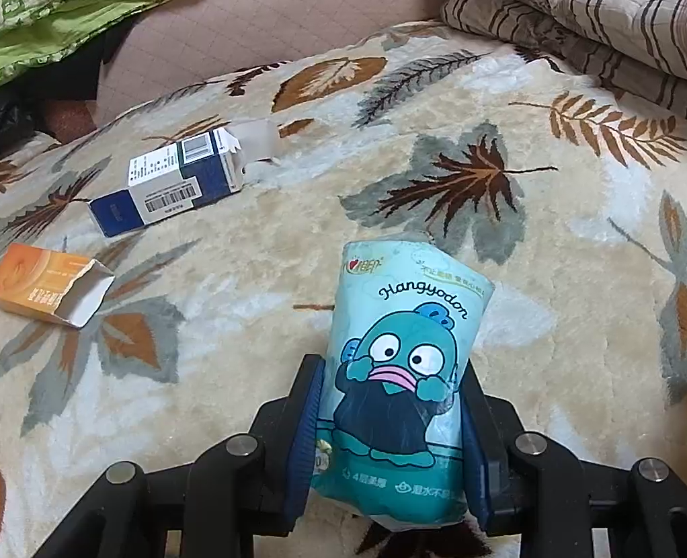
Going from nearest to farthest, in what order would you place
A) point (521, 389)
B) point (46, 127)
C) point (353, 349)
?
point (353, 349) → point (521, 389) → point (46, 127)

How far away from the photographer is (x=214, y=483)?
7.0cm

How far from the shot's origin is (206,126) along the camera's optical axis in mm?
370

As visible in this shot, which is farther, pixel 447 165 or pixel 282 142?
pixel 282 142

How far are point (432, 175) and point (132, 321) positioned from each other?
0.212m

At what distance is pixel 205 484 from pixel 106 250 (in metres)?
0.238

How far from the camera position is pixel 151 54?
464 millimetres

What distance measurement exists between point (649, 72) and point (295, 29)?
1.552ft

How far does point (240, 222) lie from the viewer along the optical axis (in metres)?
0.261

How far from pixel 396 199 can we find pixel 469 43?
378 millimetres

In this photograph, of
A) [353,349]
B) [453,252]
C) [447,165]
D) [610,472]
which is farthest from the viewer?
[447,165]

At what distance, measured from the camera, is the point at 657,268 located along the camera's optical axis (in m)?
0.182

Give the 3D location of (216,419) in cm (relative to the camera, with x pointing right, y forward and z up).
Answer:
(-5.5, 16.6, -6.0)

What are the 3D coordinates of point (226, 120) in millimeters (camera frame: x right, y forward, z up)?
(-116, 371, 151)

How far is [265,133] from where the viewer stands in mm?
284

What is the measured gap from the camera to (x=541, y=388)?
0.498 ft

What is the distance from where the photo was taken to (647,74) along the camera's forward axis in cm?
32.6

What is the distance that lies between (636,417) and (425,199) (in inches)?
6.96

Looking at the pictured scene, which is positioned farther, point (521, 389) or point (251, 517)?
point (521, 389)

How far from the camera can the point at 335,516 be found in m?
0.129

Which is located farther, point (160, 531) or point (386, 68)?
point (386, 68)

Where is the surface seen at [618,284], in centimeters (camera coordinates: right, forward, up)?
(14.2, 18.1, -0.4)

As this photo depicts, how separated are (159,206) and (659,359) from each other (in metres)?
0.307
